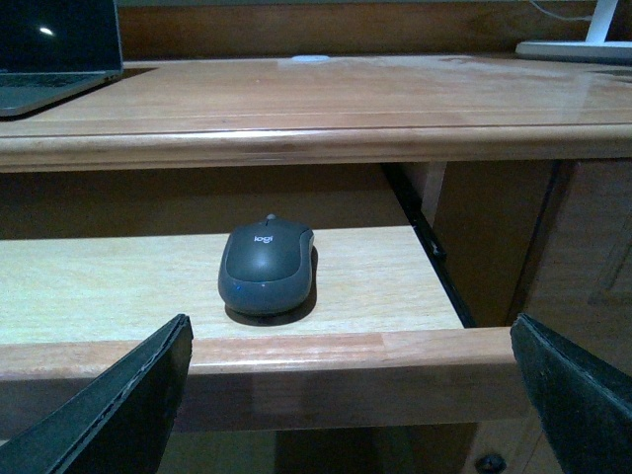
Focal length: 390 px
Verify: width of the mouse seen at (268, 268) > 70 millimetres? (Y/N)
N.
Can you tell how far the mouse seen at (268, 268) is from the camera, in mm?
226 millimetres.
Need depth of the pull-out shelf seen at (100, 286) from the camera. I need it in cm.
26 centimetres.
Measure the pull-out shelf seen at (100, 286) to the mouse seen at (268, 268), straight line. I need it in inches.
5 inches.
